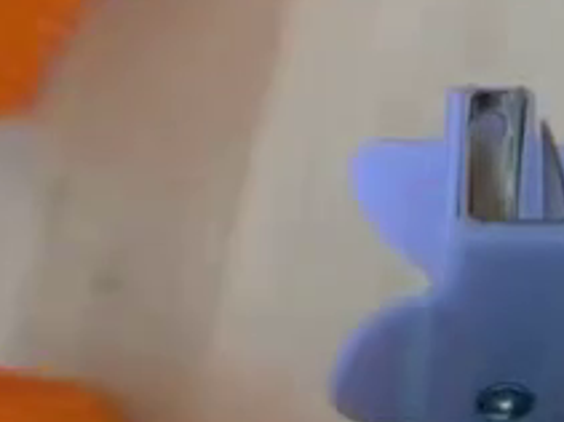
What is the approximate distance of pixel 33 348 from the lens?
22.4cm

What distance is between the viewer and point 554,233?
0.079 meters

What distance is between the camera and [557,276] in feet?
0.259

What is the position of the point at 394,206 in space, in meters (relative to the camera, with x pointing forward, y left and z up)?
(0.101, -0.013, 0.000)

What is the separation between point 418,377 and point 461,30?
12.2 cm

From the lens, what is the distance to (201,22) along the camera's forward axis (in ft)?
0.701

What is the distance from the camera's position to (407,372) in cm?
8.7

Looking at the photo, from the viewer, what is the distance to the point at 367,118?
19.7 centimetres

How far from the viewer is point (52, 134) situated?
0.743 feet

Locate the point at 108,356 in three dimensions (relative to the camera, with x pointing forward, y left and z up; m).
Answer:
(0.217, 0.042, -0.036)

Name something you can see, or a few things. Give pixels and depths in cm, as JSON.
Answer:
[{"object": "lavender staple remover", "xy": [501, 303], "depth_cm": 8.0}]

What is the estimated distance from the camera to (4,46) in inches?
8.03

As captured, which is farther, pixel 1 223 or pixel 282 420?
pixel 1 223

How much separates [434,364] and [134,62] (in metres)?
0.154

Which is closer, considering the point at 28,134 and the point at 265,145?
the point at 265,145

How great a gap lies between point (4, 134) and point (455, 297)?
17.6cm

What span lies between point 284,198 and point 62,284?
62 mm

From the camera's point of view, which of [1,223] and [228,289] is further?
[1,223]
